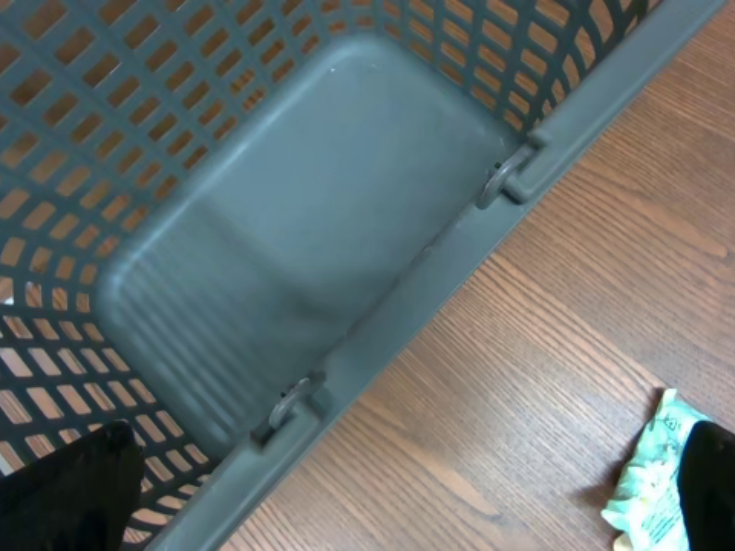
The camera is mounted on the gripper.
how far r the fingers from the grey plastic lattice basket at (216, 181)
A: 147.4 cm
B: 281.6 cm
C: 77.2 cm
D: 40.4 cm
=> D
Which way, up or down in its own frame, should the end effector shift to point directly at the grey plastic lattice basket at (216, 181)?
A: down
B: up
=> A
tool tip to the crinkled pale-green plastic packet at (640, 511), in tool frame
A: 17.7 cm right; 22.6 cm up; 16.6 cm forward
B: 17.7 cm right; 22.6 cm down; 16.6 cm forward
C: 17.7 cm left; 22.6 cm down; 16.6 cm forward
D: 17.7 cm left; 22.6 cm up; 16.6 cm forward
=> B
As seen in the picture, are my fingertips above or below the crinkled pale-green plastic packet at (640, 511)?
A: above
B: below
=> A
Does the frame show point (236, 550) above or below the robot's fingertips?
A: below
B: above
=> A
